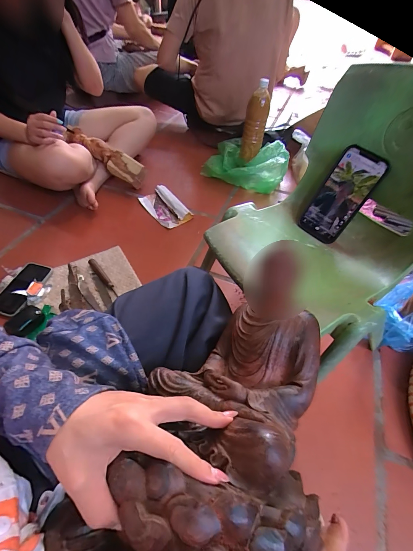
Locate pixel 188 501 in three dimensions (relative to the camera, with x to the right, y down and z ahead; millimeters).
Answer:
(-12, 153, 184)

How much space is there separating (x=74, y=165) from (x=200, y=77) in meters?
0.611

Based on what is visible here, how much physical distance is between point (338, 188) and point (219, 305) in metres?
0.299

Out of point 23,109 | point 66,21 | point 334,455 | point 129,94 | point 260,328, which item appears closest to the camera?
point 260,328

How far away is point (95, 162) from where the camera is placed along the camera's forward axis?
3.149ft

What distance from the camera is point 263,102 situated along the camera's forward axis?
906 mm

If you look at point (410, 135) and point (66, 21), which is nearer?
point (410, 135)

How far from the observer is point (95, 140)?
3.000 ft

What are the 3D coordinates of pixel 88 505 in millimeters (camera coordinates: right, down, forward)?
(-84, 163, 193)

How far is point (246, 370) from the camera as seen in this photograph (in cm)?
31.9

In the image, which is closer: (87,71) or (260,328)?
(260,328)

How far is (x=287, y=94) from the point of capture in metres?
1.739

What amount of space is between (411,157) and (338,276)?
0.206 m

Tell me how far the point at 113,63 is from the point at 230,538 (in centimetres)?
159.7

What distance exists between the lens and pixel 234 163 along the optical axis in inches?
42.42

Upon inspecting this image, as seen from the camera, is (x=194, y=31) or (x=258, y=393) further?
(x=194, y=31)

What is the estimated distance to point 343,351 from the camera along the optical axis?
393mm

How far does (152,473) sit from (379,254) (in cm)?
48.5

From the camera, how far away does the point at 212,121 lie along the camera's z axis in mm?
1208

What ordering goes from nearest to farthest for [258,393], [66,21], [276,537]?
[276,537]
[258,393]
[66,21]

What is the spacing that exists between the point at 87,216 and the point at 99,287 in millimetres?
311

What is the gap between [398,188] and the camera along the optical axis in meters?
0.437

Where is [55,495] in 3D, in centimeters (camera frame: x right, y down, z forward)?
(-14.4, 20.8, 25.8)
